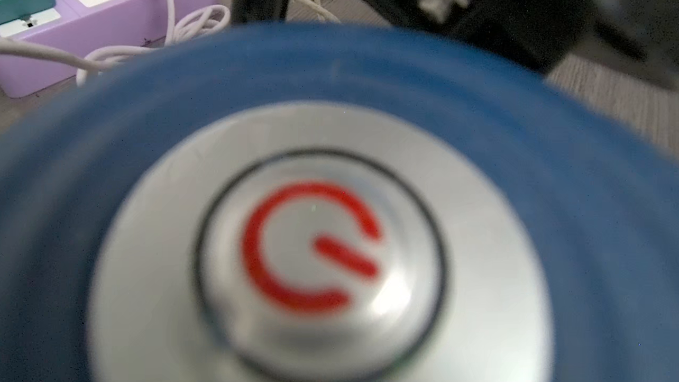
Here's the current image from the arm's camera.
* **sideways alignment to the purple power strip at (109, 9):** 11.6 cm to the left
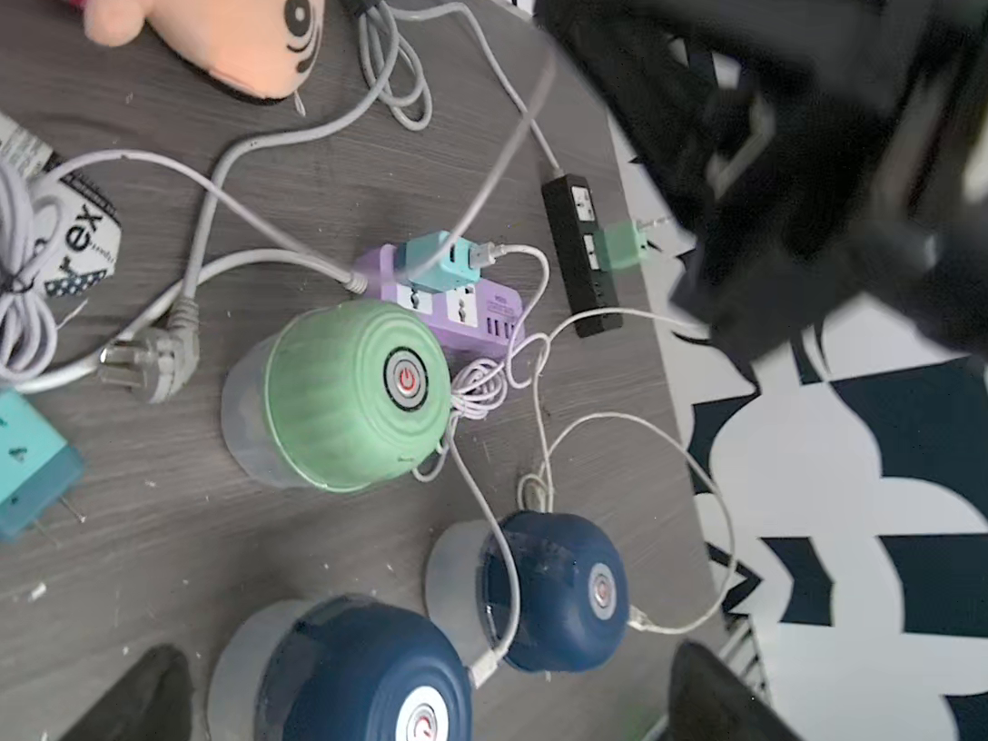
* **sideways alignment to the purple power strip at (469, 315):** 4.1 cm to the right
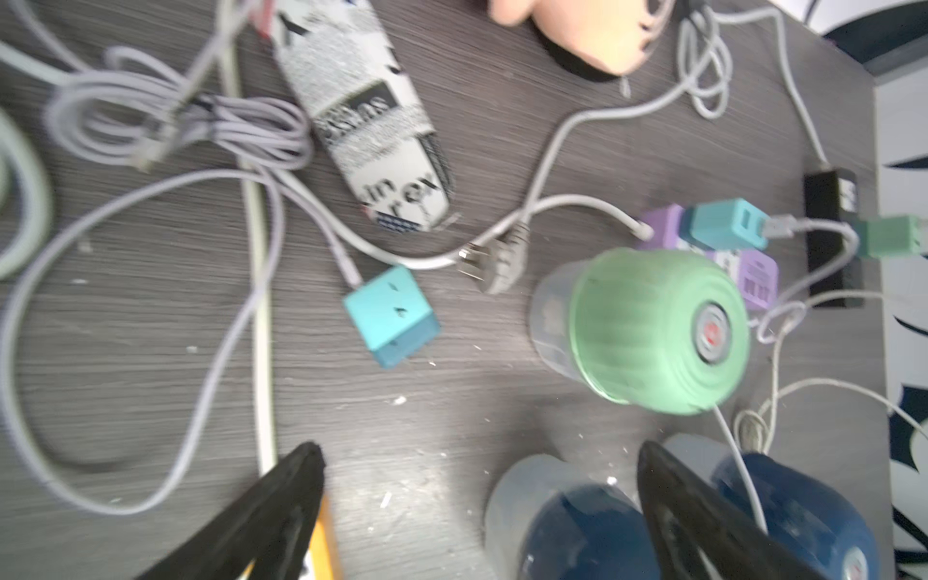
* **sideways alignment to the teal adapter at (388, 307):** 4.8 cm to the left
